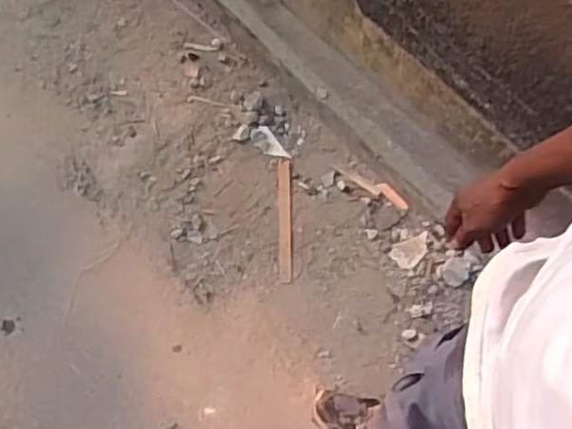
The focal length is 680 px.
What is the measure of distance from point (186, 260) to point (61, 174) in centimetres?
35.7

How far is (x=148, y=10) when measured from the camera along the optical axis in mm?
1772

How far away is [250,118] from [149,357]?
2.065ft

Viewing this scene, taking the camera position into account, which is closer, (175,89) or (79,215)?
(79,215)

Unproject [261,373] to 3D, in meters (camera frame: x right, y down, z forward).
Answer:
(-0.052, 0.331, 1.401)

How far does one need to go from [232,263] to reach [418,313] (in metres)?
0.425

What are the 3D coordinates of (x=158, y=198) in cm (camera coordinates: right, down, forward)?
(-30.1, -3.9, 158.8)

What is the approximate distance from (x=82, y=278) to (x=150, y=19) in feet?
2.379

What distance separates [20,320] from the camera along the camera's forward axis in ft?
4.651

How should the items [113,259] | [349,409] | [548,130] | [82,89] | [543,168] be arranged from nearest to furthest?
[543,168], [548,130], [349,409], [113,259], [82,89]

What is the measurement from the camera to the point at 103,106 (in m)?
1.674

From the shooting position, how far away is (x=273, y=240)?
1.562m

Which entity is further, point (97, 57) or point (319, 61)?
point (97, 57)

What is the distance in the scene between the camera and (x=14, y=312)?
1423 millimetres

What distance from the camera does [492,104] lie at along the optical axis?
125.2 centimetres

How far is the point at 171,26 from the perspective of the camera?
177.0 centimetres

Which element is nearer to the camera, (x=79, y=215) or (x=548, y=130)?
(x=548, y=130)

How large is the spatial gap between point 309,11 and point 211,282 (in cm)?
65.0

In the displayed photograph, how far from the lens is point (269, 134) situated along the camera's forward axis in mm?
1655

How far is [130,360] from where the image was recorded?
4.608 feet

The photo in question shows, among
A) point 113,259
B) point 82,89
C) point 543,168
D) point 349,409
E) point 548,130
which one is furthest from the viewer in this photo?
point 82,89

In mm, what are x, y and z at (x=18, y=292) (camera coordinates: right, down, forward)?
(-576, 167, 1436)

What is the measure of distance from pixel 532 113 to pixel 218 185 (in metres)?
0.729
